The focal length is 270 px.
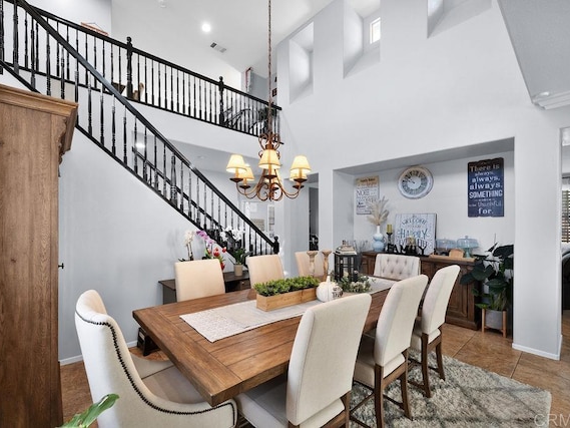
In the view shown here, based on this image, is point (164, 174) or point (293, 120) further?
point (293, 120)

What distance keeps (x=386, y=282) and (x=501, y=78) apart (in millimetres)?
2618

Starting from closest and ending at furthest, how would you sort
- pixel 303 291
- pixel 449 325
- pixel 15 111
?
1. pixel 15 111
2. pixel 303 291
3. pixel 449 325

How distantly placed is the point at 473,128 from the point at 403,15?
197 cm

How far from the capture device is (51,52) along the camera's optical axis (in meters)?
4.07

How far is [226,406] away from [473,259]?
144 inches

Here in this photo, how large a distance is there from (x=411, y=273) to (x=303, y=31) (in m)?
5.19

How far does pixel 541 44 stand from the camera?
1.81m

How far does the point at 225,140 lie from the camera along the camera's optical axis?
15.5ft

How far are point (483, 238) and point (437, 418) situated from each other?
285 centimetres

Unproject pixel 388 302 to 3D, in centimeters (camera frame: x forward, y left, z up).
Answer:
(164, -60, -52)

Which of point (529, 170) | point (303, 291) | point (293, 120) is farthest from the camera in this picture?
point (293, 120)

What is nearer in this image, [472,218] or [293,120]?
[472,218]

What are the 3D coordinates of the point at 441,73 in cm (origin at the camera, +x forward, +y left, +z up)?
(361, -200, 180)

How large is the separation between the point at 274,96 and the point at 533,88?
5665 mm

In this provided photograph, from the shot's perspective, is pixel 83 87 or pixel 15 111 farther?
pixel 83 87

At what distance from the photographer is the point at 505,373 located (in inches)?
101

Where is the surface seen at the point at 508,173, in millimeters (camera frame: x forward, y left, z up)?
(3751, -2942, 531)

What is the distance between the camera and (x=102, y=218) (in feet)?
8.76

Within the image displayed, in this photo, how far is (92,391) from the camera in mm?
1175

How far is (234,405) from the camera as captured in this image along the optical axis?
131 cm

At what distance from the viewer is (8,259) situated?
1.24 m

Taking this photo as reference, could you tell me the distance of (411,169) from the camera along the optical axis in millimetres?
4645
